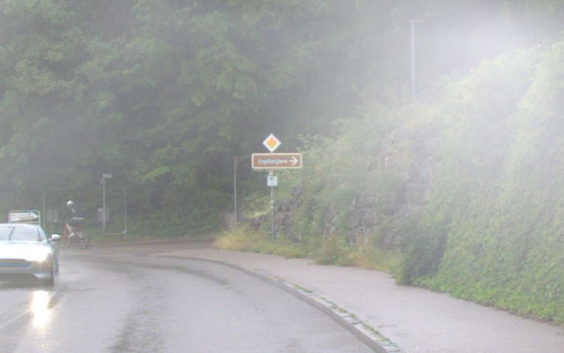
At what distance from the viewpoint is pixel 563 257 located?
88.8 feet

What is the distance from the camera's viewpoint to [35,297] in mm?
44345

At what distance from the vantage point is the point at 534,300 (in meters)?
27.0

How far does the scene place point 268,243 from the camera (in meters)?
67.2

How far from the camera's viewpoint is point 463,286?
33.0 m

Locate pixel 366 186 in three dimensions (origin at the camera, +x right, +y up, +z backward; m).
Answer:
(2.06, -0.24, -53.27)

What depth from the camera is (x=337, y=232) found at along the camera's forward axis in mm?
58334

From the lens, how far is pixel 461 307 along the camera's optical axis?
28.5 metres

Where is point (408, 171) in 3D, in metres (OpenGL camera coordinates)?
(2.65, 0.10, -45.41)

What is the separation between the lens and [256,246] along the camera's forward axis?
68024 millimetres

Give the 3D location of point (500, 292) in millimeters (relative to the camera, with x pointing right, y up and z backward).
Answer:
(2961, -1559, -29380)

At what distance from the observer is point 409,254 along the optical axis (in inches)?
1739
